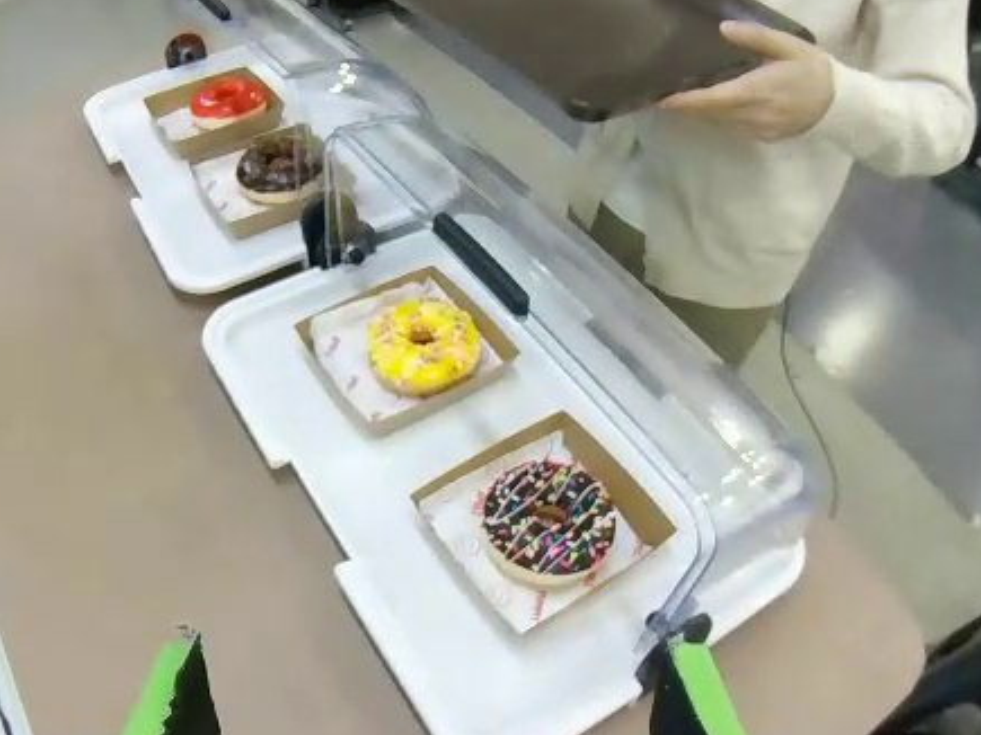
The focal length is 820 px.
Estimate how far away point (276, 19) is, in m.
0.721
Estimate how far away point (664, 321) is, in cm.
46.4
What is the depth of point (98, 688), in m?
0.522
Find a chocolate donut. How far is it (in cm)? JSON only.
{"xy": [546, 515], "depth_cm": 55.9}
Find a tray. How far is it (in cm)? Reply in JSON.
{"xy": [501, 697], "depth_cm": 50.8}
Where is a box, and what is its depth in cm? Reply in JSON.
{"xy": [436, 402], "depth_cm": 64.4}
